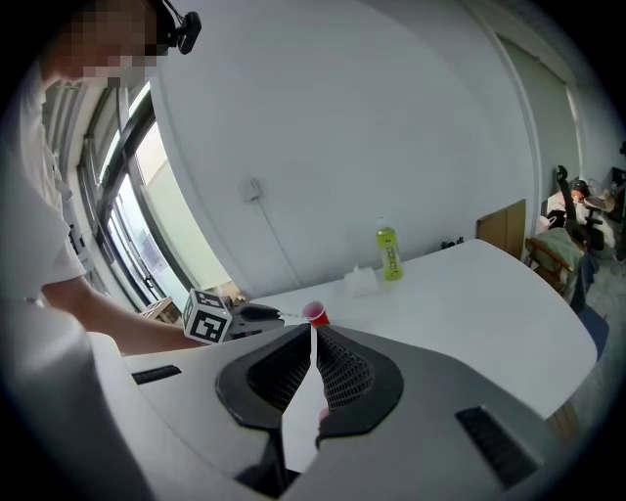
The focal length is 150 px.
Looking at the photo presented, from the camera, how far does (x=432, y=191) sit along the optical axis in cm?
52.5

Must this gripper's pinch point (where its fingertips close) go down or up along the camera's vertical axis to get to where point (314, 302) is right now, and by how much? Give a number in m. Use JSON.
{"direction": "down", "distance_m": 0.102}

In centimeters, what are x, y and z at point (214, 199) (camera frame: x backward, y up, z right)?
(-59.7, 25.1, -47.4)

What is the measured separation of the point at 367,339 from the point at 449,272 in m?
0.499

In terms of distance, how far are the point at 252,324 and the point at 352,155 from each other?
632 millimetres

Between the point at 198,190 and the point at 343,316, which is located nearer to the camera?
the point at 343,316

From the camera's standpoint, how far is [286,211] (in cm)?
61.6

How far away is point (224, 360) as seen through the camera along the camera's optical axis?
5.2 cm

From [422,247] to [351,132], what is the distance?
600mm

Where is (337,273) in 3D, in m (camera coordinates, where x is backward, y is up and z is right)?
(-0.723, -0.105, 0.112)

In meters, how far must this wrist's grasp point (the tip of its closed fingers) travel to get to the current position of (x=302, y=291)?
0.558

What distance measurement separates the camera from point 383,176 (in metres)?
0.526

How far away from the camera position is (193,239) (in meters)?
0.991

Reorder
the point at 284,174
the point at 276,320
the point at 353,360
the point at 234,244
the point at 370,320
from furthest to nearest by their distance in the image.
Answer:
the point at 234,244
the point at 284,174
the point at 370,320
the point at 276,320
the point at 353,360

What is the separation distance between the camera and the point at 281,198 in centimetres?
59.2

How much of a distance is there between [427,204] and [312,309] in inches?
25.71

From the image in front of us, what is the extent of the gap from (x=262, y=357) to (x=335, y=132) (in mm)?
661

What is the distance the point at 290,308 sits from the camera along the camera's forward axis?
573mm

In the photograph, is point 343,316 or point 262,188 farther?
point 262,188

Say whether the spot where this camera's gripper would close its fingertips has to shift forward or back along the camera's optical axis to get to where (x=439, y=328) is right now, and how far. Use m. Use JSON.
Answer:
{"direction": "forward", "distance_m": 0.157}

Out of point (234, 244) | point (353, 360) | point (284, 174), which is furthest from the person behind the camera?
point (234, 244)

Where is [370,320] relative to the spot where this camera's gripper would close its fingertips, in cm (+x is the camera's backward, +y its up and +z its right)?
(-27.5, -13.8, 16.1)

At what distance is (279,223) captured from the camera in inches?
25.14

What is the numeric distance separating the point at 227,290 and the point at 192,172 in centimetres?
99.2

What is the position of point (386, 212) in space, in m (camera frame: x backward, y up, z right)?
(-0.586, 0.169, 0.306)

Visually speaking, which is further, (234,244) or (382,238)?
(234,244)

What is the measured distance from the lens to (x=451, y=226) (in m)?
0.576
